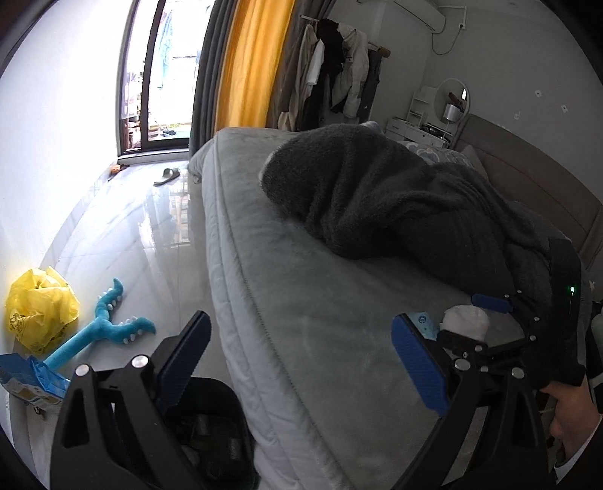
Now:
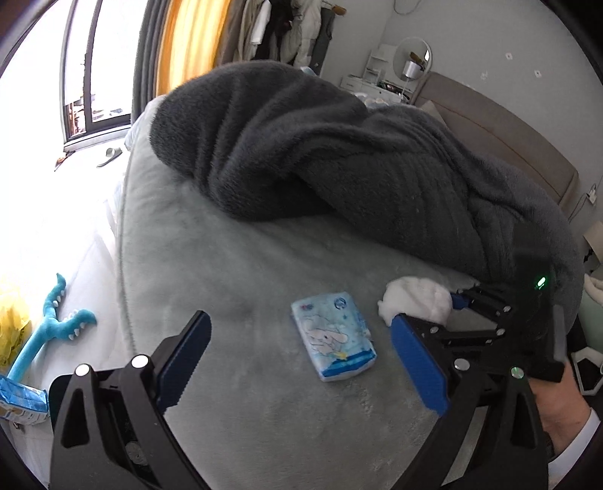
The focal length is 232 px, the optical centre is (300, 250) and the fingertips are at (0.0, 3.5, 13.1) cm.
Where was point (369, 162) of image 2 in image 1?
[439, 219]
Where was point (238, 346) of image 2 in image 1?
[360, 345]
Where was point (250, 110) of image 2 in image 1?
[358, 171]
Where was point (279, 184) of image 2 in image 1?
[376, 232]
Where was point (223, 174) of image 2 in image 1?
[341, 221]
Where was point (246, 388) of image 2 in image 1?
[370, 372]
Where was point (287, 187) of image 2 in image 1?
[380, 235]
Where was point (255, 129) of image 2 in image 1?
[367, 189]
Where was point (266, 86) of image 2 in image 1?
[366, 151]
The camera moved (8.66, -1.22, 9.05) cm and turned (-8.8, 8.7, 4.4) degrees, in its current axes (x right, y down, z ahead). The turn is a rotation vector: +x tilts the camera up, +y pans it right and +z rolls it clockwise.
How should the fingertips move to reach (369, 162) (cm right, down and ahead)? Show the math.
Same point in image 1: (439, 219)
Lens distortion: too large to triangulate
Depth by eye: about 24.8 cm
Right of the camera: about 8.1 cm
Down from the camera: about -10.2 cm
From the fingertips = (right, down, depth) - fingertips = (8.1, -10.2, 24.8) - (0.0, 3.5, 13.1) = (8.1, -13.7, 11.7) cm
If I closed now, would that point be between the fingertips? no
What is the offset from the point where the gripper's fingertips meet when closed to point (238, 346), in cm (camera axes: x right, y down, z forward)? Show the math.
Same point in image 1: (360, 345)
Lens distortion: too large to triangulate
Depth by eye: about 16.7 cm
Right of the camera: about -4.9 cm
Down from the camera: about 7.6 cm
From the fingertips = (right, down, depth) - fingertips = (-4.9, 7.6, 16.7) - (0.0, 3.5, 13.1) = (-4.9, 4.1, 3.6) cm
If I closed now, would that point be between the fingertips? no
